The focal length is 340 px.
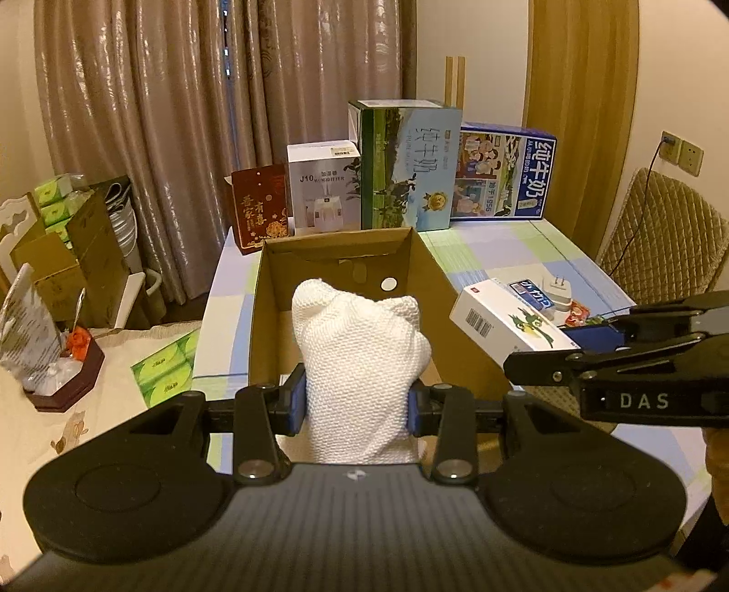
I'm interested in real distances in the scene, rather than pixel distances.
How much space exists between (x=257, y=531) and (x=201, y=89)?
1.59m

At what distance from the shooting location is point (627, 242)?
33.64 inches

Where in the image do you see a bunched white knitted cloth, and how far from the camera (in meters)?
(360,360), 0.121 meters

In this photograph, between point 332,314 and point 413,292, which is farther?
point 413,292

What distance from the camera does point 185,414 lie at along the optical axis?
0.08 meters

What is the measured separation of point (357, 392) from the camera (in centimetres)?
11.5

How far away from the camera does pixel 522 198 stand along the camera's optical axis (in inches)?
29.62

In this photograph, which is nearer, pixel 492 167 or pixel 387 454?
pixel 387 454

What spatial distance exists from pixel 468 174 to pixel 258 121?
3.379 feet

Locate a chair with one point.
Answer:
(660,232)

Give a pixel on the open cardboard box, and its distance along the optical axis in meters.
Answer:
[437, 282], 0.405 meters

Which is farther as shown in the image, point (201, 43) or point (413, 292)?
point (201, 43)

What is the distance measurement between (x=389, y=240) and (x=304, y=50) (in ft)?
4.02

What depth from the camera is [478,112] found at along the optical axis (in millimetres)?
931

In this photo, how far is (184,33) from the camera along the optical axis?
100.2 cm

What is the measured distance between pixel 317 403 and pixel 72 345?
1.02 m

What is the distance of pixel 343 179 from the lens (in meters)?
0.62

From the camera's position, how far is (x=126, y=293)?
1117mm

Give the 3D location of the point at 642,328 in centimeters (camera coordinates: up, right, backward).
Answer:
(-2.4, 17.0, -14.6)

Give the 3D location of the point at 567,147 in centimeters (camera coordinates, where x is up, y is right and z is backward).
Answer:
(41.2, 61.7, -78.9)
